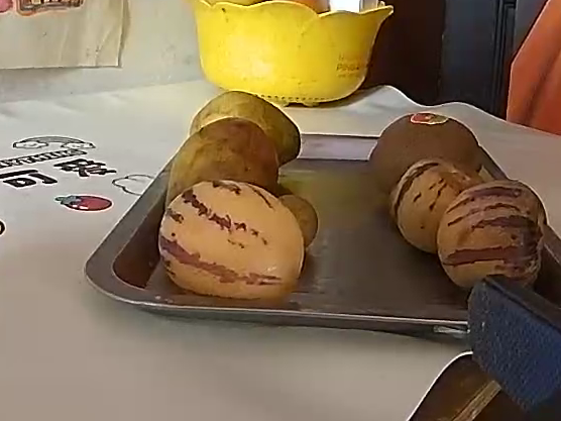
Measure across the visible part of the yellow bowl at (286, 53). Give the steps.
Actual span ~ 16.5 cm
Edge pixels: (199, 46), (370, 56)
Span in pixels = sqrt((370 - 199)**2 + (56 - 46)**2) = 171 px
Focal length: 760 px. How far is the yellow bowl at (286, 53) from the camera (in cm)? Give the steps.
Depth = focal length * actual span / span in pixels = 760 * 16.5 / 171 = 73.3 cm
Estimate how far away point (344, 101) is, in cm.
75.6
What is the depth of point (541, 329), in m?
0.098
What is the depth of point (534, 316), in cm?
10.1
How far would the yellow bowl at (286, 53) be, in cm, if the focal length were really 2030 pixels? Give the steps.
Depth = focal length * actual span / span in pixels = 2030 * 16.5 / 171 = 195.9 cm
